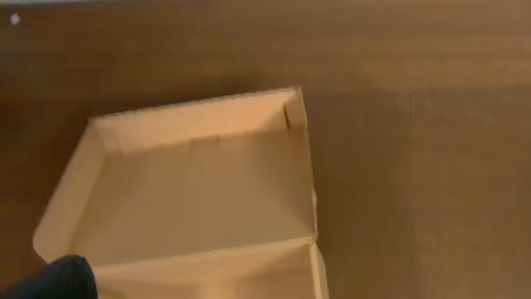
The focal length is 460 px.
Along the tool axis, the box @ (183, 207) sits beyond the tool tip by 23.4 cm.
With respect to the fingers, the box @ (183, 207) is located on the left.
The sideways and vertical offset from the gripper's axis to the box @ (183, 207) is 11.6 cm to the left and 16.2 cm down.
